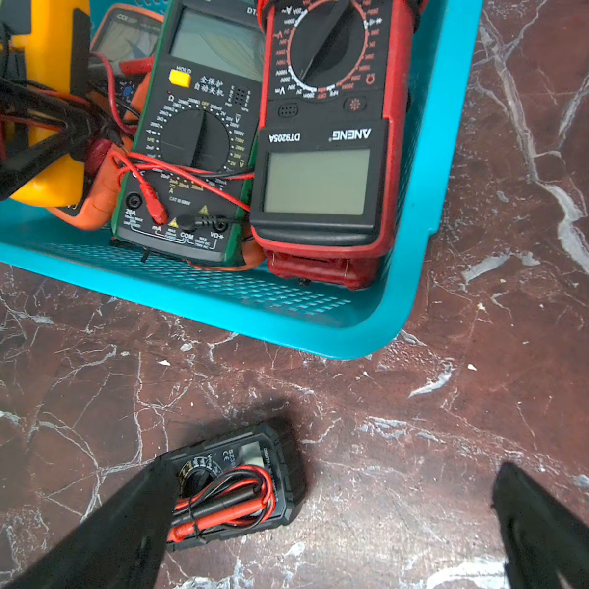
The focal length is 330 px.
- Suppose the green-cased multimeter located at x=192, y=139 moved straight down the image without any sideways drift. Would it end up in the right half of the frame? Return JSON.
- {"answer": "no"}
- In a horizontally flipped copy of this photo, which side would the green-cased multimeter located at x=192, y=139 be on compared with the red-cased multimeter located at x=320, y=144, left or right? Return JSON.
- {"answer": "right"}
